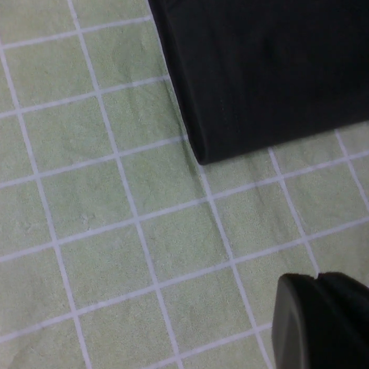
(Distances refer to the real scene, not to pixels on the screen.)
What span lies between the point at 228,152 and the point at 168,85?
0.06m

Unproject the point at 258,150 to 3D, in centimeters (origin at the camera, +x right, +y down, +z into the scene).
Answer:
(4.6, -2.1, 30.4)

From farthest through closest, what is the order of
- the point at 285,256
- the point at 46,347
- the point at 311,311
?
the point at 285,256 > the point at 46,347 > the point at 311,311

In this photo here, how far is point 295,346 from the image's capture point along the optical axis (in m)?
0.10

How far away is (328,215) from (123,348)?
5.96 inches

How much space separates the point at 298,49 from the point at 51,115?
16.2cm

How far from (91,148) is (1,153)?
2.02 inches

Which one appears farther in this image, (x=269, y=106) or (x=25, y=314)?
(x=269, y=106)

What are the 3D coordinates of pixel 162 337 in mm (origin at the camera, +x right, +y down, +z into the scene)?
(-12, 86, 266)

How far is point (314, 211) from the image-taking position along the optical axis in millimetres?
307

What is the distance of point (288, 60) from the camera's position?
12.18 inches

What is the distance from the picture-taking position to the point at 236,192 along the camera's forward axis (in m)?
0.30

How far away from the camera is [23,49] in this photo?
0.907 ft

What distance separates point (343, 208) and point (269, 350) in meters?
0.10

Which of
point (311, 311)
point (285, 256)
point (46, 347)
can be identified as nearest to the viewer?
point (311, 311)

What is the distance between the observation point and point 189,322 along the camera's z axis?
272 millimetres

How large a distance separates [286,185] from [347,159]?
0.155 ft

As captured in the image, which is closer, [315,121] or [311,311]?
[311,311]

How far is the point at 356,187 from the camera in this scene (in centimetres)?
31.9

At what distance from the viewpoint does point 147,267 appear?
0.892 ft

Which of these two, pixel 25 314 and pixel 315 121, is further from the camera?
pixel 315 121

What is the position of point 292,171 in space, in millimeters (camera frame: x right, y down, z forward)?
(67, -8, 309)

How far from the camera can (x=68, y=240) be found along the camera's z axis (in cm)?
26.2
